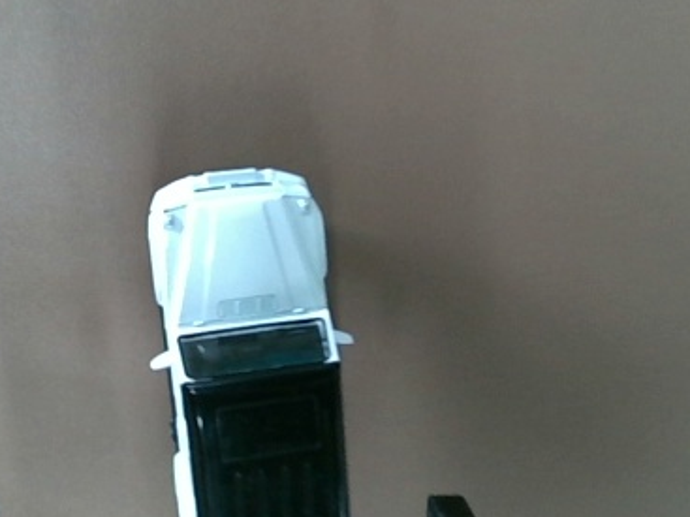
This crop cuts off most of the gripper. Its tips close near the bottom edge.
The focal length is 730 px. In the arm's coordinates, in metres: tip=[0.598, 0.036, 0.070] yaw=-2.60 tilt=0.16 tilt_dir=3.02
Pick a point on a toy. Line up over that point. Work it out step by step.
Toy: at (249, 416)
Spot straight below the gripper: (207, 455)
Error right in the picture ~ 0.011 m
Error up in the picture ~ 0.010 m
Picture right, in the arm's axes = (cos(yaw), sin(yaw)) = (cos(-2.60), sin(-2.60)) = (-0.857, -0.516)
Picture up, in the arm's axes = (-sin(yaw), cos(yaw)) = (0.516, -0.857)
Move = error right * picture right + error up * picture up = 0.011 * (-0.857, -0.516) + 0.010 * (0.516, -0.857) = (-0.004, -0.014) m
Target = tip + move = (0.598, 0.036) + (-0.004, -0.014) = (0.594, 0.022) m
Distance to move = sqrt((-0.004)**2 + (-0.014)**2) = 0.015 m
Lined up already (within 0.02 m)? 0.015 < 0.02, so yes
